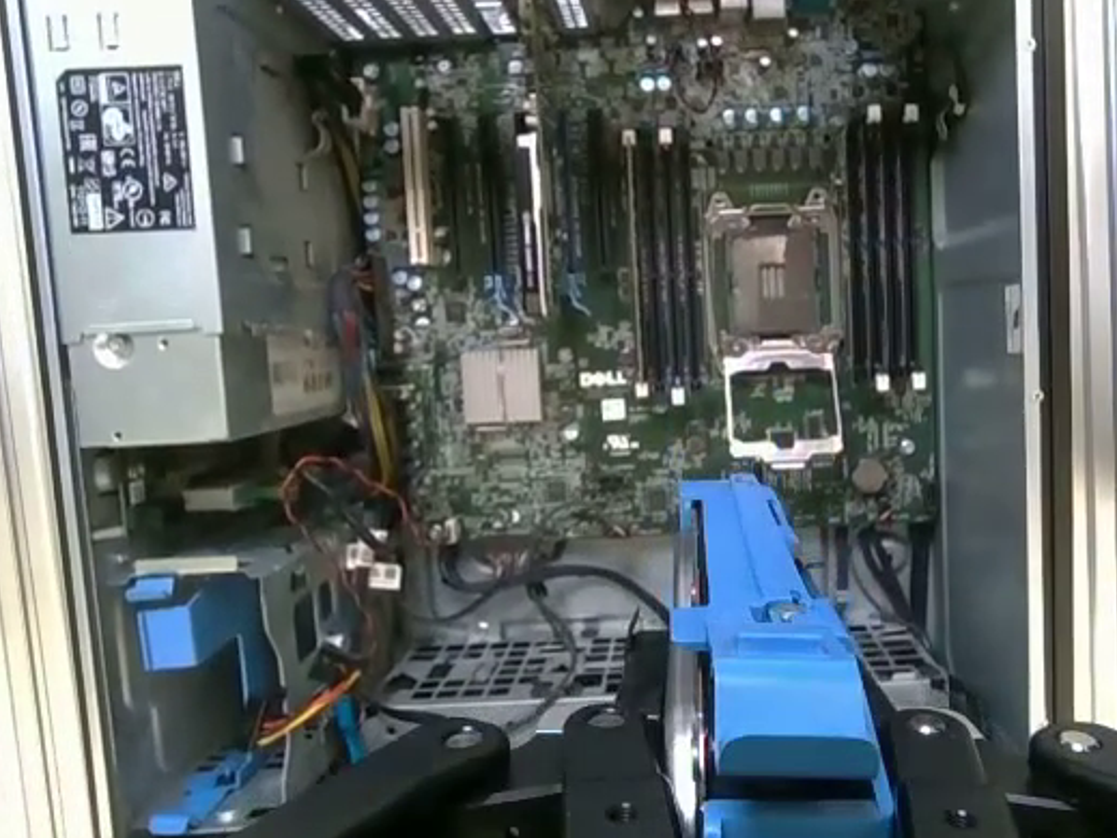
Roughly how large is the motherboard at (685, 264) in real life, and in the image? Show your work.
Physical size ≈ 31.2 cm
Endpoints: (380, 281), (928, 251)
Size in pixels = √((928 − 380)² + (281 − 251)²) = 549 px
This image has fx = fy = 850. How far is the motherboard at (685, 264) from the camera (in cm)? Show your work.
Depth = focal length × physical size / size in pixels = 850 × 31.2 / 549 = 48.3 cm
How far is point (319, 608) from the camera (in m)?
0.412
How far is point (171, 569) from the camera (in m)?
0.356
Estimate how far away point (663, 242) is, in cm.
47.7
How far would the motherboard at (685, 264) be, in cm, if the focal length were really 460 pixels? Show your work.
Depth = focal length × physical size / size in pixels = 460 × 31.2 / 549 = 26.1 cm
